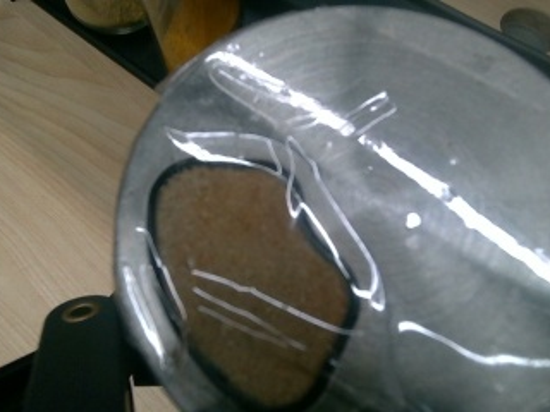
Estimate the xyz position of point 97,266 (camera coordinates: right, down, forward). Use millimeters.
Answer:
(-109, 37, 231)

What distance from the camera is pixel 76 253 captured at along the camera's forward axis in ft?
0.767

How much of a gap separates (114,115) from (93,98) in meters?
0.023

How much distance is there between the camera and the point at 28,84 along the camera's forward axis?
280mm

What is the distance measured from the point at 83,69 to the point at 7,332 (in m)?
0.189

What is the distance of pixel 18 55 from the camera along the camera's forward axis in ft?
0.950

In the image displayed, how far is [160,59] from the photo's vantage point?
0.273 m

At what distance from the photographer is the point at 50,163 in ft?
0.841

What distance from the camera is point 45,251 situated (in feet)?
0.768

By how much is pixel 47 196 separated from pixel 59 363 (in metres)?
0.221

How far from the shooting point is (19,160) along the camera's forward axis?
0.257m

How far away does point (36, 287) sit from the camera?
22.6 centimetres

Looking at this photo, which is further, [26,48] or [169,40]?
[26,48]

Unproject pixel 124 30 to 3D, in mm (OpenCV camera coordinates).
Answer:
(-108, -127, 271)

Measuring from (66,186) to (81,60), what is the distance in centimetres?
10.6

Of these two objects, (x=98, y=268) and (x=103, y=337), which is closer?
(x=103, y=337)

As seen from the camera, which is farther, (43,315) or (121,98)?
(121,98)

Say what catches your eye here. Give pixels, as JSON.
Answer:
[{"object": "jar", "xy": [385, 224]}]
